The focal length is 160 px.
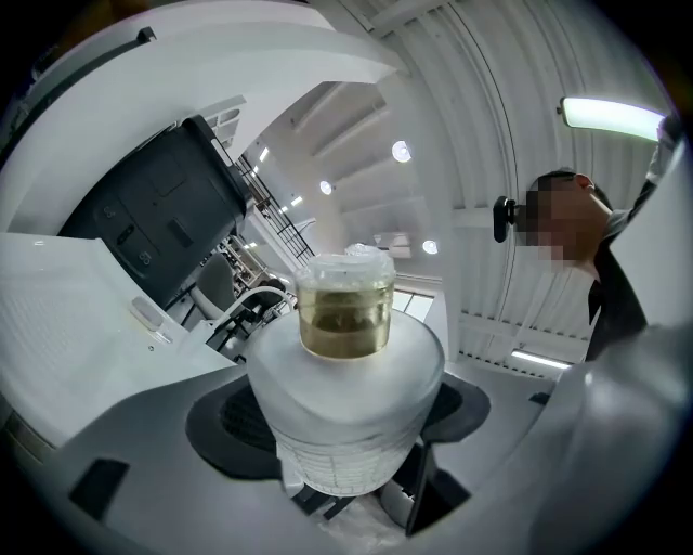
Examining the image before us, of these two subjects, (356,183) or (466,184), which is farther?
(356,183)

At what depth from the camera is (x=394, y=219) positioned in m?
5.319

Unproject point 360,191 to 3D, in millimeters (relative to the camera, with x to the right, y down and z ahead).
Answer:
(609, -3081, 5439)

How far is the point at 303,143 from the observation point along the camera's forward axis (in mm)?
5019

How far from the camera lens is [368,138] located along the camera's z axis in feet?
13.196

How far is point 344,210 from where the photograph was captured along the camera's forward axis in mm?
6583

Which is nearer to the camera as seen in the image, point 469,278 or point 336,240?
point 469,278

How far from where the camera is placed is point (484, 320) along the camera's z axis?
2.093m

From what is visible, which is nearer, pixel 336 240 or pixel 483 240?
pixel 483 240

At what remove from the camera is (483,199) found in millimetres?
1163

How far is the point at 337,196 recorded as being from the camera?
6.237 meters

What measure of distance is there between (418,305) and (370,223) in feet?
11.430

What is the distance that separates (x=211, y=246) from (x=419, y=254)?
244.02 inches

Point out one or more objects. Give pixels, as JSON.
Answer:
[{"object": "frosted bottle", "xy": [348, 379]}]

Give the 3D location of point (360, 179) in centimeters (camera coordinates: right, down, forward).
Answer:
(58.3, -335.7, 509.7)

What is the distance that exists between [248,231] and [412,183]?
5674mm

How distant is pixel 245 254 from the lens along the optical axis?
567.6 centimetres

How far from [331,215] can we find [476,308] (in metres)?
6.118
